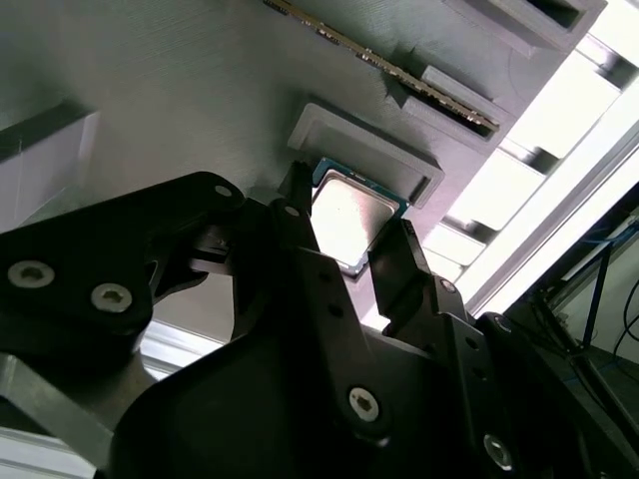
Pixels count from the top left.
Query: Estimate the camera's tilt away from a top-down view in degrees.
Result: 33
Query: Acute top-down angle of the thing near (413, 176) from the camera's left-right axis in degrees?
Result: 26
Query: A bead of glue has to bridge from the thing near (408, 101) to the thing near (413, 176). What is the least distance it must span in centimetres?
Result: 1.2
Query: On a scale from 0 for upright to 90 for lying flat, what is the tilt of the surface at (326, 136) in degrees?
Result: 85
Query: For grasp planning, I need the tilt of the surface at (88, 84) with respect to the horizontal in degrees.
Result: 0
